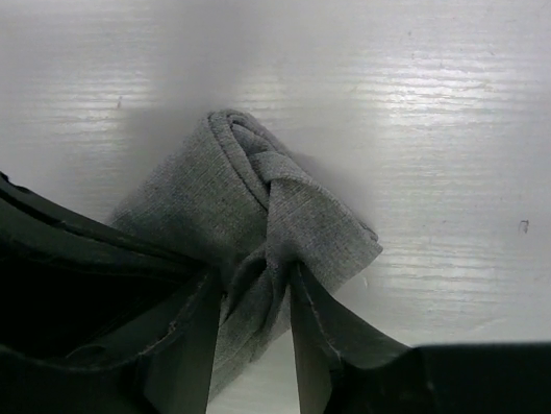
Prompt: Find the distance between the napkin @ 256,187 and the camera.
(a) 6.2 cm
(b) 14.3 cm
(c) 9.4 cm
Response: b

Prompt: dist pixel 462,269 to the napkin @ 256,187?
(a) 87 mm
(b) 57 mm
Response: a

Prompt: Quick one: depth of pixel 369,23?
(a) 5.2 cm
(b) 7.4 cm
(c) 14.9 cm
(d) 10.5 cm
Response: c

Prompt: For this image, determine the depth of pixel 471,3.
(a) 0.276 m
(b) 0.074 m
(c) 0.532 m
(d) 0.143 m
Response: d

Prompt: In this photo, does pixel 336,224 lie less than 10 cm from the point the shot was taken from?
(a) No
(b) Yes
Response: a

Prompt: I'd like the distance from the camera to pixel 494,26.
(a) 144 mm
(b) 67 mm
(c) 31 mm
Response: a

